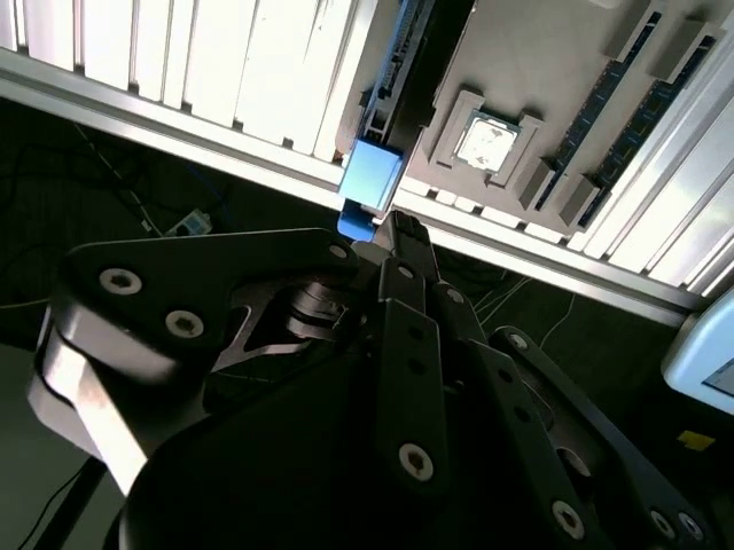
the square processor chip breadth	36 mm
